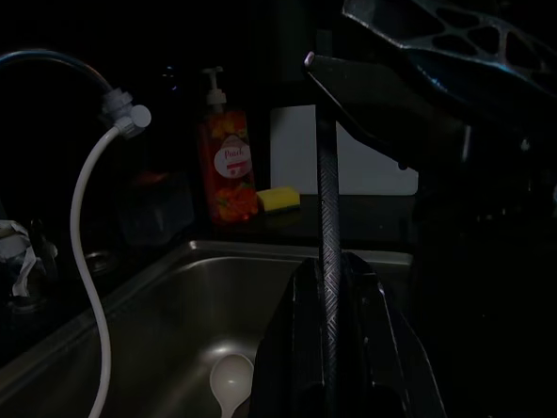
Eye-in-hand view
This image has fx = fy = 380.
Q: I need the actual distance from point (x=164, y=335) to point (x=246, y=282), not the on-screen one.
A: ~145 millimeters
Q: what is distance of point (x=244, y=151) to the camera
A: ~657 millimeters
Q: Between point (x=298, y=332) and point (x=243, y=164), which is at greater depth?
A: point (x=243, y=164)
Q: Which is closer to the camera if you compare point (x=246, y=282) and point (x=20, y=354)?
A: point (x=20, y=354)
